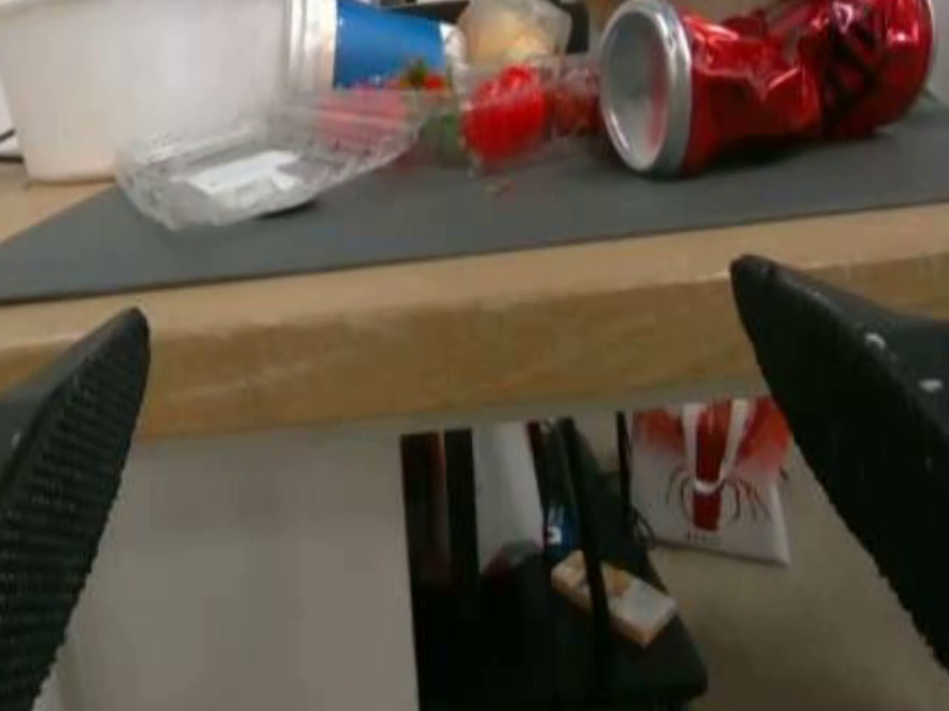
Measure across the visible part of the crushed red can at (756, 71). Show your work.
Real size ≈ 13.2 cm
Edge pixels: (599, 94), (932, 47)
Apparent size = √((932 − 599)² + (94 − 47)²) = 336 px
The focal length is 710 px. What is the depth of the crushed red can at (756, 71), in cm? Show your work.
Depth = focal length × real size / apparent size = 710 × 13.2 / 336 = 27.9 cm
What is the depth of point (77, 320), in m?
0.196
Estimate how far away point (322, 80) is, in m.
0.488
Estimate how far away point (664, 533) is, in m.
1.431
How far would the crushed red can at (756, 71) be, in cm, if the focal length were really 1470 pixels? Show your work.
Depth = focal length × real size / apparent size = 1470 × 13.2 / 336 = 57.8 cm
